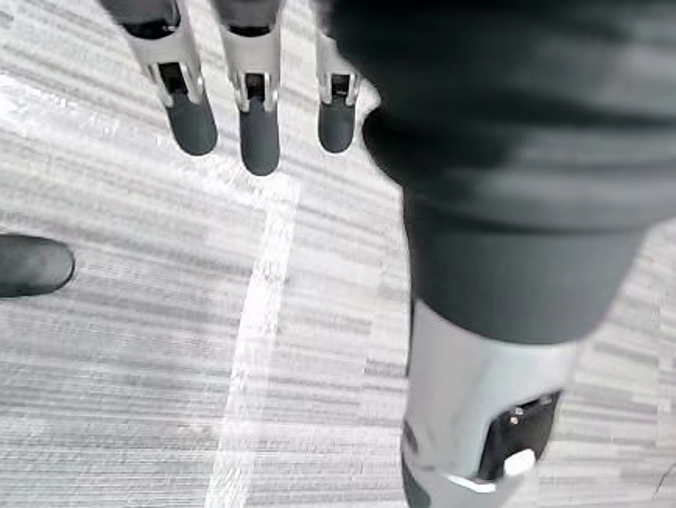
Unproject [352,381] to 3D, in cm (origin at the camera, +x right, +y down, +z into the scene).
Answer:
(2.2, 19.5, 73.1)

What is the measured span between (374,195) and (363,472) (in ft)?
1.436

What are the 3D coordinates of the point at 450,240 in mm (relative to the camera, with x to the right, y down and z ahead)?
(15, -2, 64)

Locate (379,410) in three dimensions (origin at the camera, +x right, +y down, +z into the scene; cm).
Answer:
(6.5, 24.9, 75.8)

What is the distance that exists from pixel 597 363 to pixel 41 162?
1154 mm

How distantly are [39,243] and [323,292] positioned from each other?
36.5 centimetres

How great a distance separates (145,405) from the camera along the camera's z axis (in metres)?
0.576

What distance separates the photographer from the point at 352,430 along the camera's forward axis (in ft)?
2.390

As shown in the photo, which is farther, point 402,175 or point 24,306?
point 24,306

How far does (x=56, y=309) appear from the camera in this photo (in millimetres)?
534

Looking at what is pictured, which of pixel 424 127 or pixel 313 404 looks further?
pixel 313 404

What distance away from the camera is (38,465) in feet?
1.707

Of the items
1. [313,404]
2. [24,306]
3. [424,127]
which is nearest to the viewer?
[424,127]

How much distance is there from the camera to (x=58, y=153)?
1.776ft

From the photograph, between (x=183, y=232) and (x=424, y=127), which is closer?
(x=424, y=127)

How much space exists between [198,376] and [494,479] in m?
0.576

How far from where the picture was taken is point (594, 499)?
106.8cm

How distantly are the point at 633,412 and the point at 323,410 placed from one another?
90.7 centimetres

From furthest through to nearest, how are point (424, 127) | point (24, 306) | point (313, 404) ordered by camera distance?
point (313, 404) > point (24, 306) > point (424, 127)

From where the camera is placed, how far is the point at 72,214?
21.45 inches

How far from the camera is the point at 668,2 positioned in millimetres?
45

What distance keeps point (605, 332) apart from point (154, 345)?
1.020 metres

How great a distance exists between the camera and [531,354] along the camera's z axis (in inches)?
2.71
